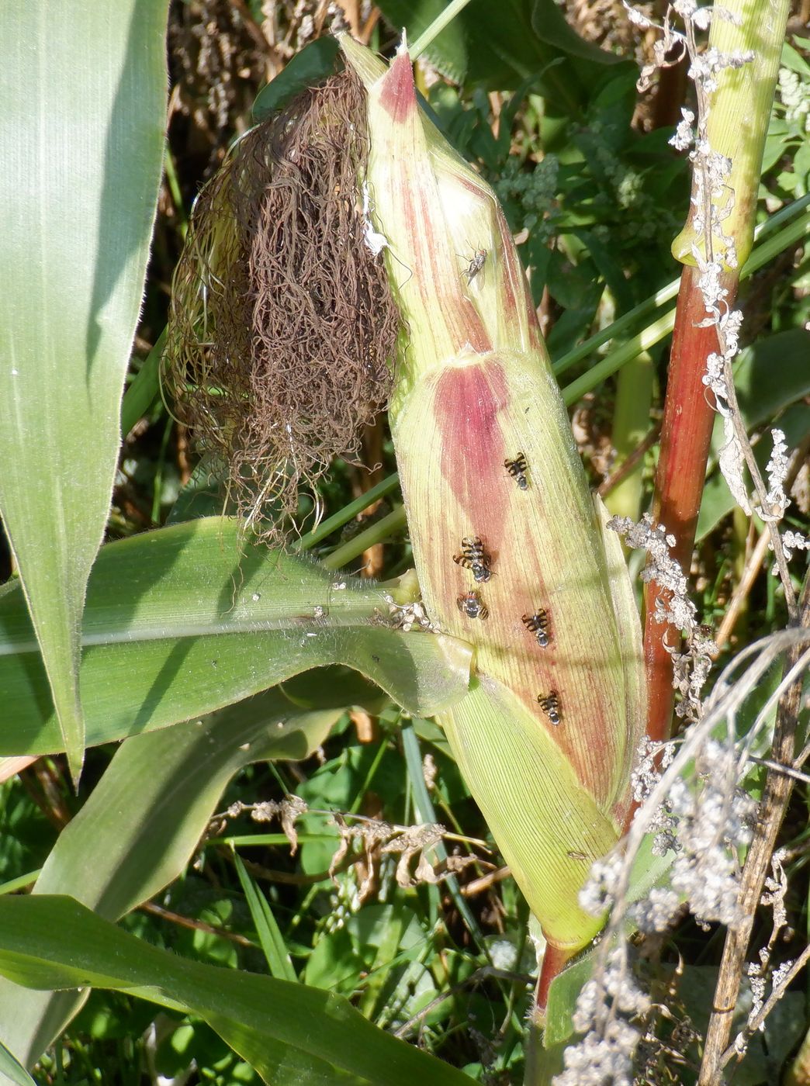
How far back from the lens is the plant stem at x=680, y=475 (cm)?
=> 35.9
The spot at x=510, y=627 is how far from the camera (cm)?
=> 34.7
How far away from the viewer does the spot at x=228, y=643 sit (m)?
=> 0.352
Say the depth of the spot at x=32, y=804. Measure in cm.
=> 49.9
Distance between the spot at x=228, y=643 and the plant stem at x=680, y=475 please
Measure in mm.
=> 123
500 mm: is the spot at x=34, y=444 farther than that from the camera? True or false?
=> false
